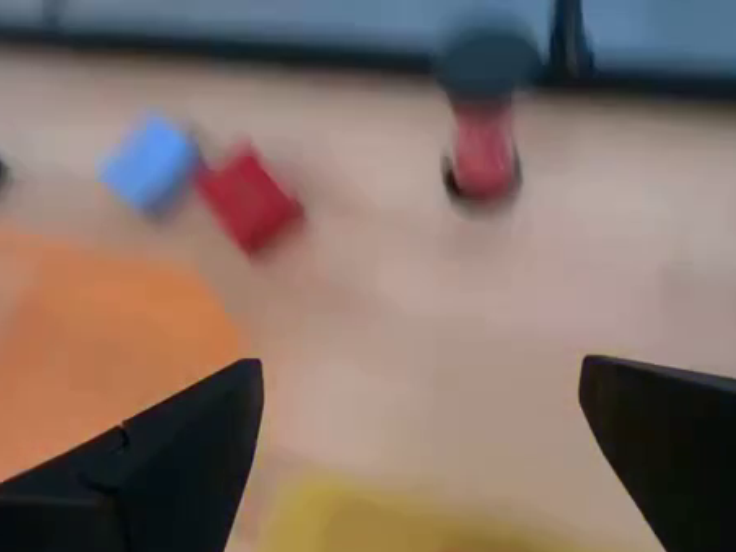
Q: Is the red charger block located at (256, 209) narrow enough for the jaws at an opening of 2 centimeters? (yes/no)
A: no
Q: Is the blue plug block located at (147, 170) too wide to fit in a gripper that opens to 2.7 centimeters? (yes/no)
A: yes
Q: Looking through the camera, how would the blue plug block located at (147, 170) have to move, left/right, up/down and forward/back, to end up at the red charger block located at (256, 209)?
A: 7.6 centimeters to the right, then 2.9 centimeters down, then 2.5 centimeters back
